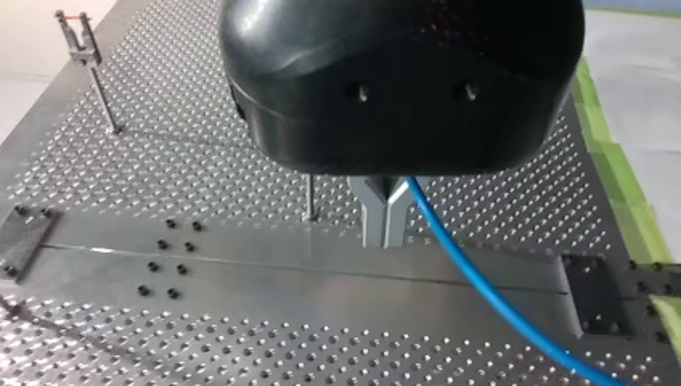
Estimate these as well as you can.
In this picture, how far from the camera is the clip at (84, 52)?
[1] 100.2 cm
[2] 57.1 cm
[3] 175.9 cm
2
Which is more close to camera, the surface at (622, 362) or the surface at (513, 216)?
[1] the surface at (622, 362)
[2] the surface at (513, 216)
1
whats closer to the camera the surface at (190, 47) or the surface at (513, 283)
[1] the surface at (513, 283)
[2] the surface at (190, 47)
1
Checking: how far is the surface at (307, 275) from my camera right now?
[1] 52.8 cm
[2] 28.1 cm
1
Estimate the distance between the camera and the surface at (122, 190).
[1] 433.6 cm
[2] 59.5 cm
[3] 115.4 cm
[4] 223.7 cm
2
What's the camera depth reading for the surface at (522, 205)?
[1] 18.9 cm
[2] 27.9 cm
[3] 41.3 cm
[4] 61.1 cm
4
